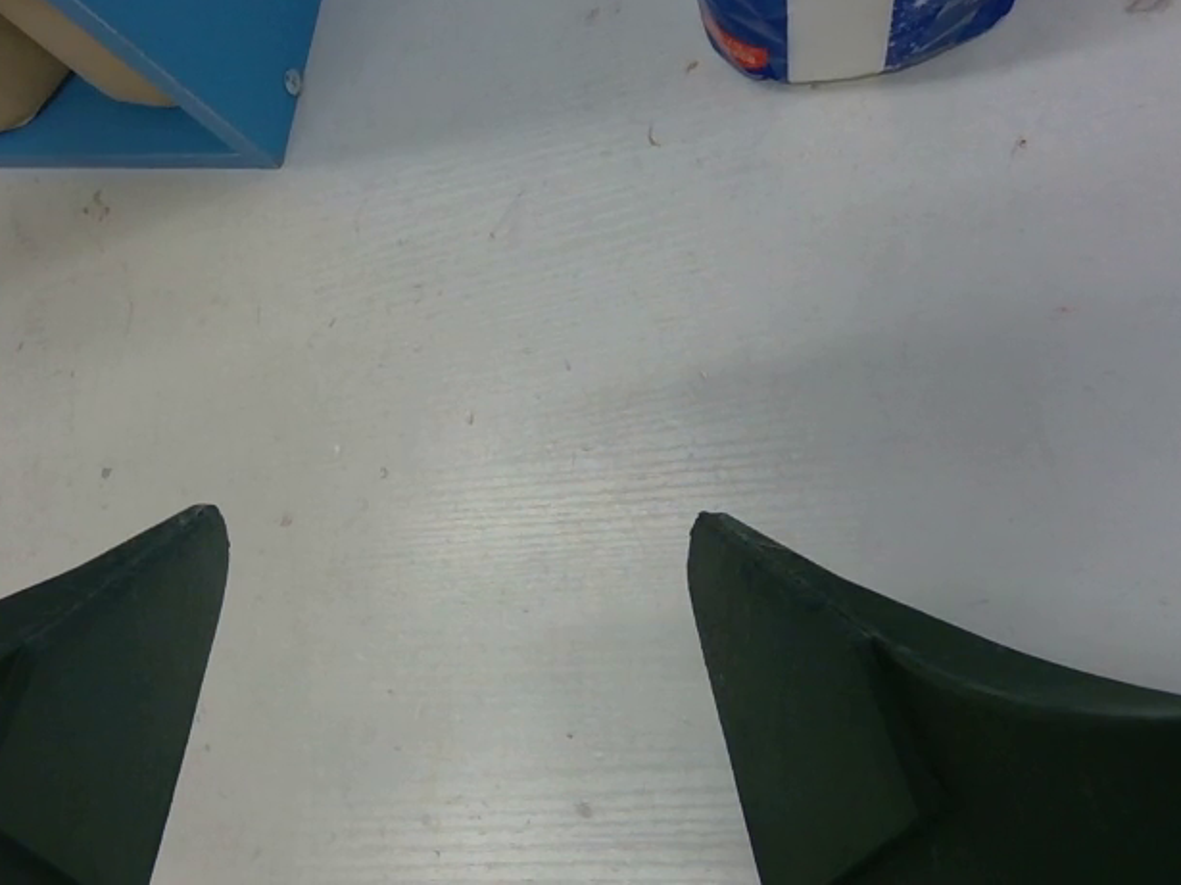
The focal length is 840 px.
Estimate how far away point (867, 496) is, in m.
0.245
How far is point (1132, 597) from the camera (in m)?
0.217
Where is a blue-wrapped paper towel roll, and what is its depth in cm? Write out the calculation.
Position in the image: (809, 22)
Edge pixels: (705, 23), (995, 23)
Apparent size = 995 - 705 = 290 px
Actual size ≈ 8.7 cm
Distance from the camera = focal length * actual size / apparent size = 840 * 8.7 / 290 = 25.2 cm
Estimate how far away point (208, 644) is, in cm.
13.7
